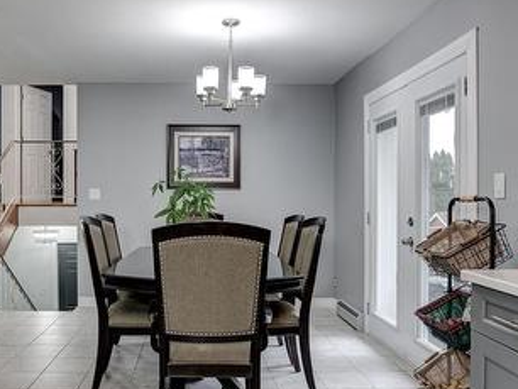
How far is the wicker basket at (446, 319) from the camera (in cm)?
228.9
